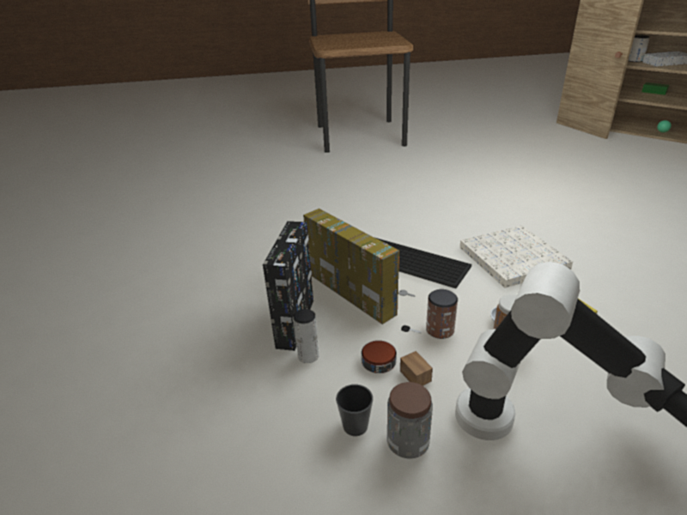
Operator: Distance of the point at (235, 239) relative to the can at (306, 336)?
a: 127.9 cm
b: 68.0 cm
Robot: b: 68.0 cm
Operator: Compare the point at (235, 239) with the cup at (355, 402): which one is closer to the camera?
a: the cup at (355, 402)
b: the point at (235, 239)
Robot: a: the cup at (355, 402)
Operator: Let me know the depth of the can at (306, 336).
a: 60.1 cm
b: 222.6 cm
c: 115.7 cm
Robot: c: 115.7 cm
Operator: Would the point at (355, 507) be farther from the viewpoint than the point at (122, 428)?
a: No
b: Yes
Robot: a: No
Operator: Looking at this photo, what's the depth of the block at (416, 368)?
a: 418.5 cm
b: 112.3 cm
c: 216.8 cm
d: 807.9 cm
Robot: b: 112.3 cm
